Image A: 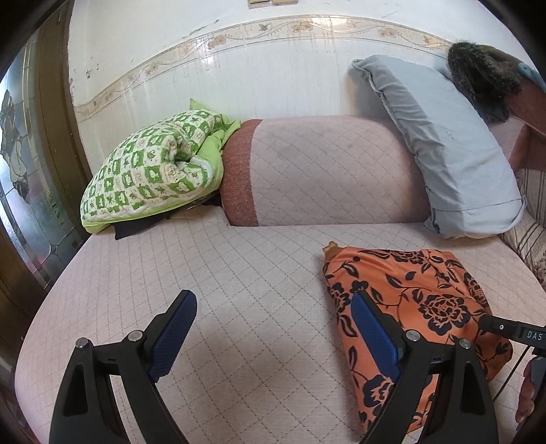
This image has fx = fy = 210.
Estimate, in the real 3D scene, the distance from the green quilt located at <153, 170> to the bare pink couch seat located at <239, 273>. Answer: About 260mm
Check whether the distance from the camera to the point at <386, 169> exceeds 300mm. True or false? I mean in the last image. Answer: True
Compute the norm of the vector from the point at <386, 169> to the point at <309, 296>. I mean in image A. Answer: About 333mm
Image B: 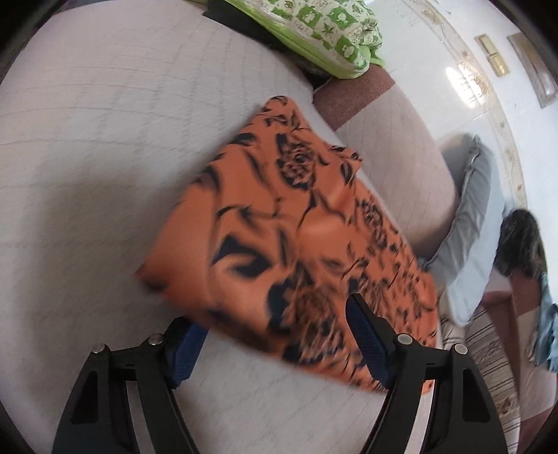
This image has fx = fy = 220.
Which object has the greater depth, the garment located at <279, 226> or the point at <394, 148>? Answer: The point at <394, 148>
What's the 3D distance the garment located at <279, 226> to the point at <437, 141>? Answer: About 821mm
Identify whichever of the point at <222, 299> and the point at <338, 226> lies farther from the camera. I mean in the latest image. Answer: The point at <338, 226>
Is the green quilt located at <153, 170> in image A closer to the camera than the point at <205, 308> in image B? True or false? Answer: False
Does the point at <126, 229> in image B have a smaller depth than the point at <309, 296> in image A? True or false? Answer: True
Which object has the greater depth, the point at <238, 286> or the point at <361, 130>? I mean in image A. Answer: The point at <361, 130>
